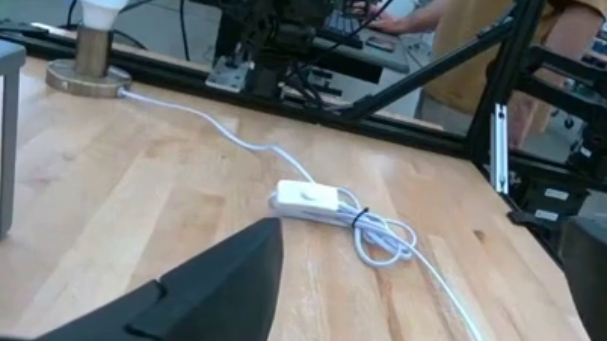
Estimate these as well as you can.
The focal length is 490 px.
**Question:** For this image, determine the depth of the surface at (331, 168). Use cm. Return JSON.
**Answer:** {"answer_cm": 63.0}

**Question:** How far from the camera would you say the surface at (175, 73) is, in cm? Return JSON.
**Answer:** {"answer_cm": 78.5}

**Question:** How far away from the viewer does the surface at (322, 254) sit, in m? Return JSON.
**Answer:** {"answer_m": 0.443}

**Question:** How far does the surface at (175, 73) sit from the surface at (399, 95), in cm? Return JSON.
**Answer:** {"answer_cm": 35.4}

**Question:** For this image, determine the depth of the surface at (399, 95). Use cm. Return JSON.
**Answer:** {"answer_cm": 78.9}

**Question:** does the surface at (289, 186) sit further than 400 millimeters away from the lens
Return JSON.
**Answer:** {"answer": true}

